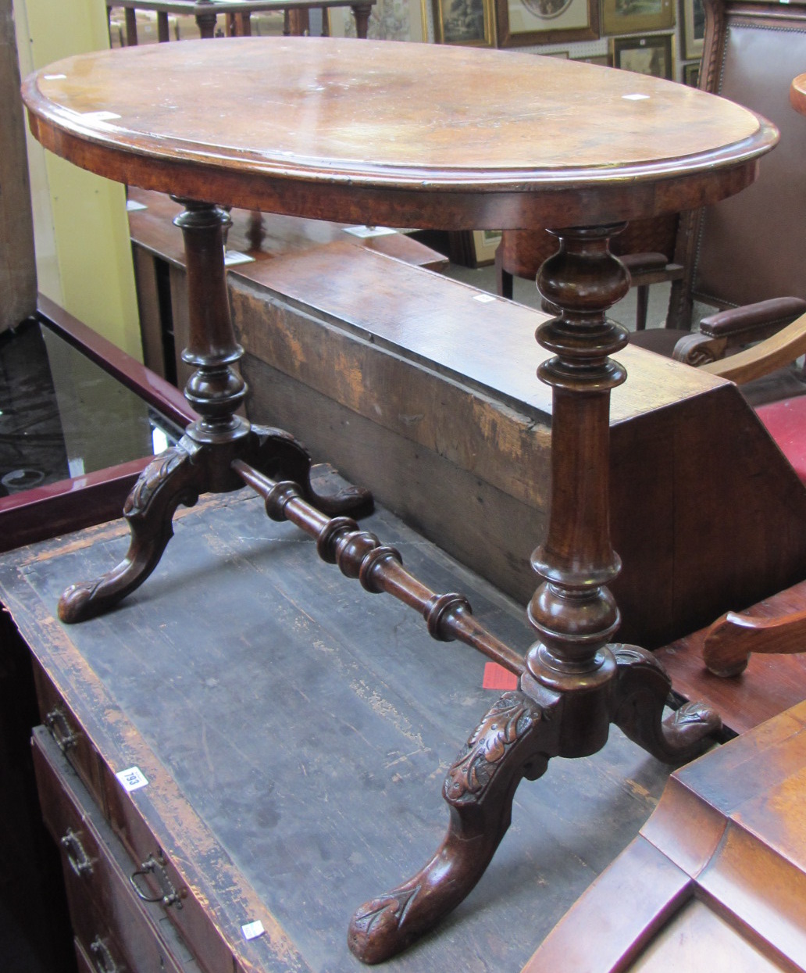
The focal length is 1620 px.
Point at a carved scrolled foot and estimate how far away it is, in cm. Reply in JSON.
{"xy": [465, 833], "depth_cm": 161.1}
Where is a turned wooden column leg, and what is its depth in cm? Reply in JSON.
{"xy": [558, 615], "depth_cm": 159.7}
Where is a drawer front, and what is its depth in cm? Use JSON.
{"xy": [69, 735], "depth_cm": 199.5}
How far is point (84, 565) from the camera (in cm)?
223.4
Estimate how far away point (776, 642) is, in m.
1.912
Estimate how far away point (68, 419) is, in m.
2.542
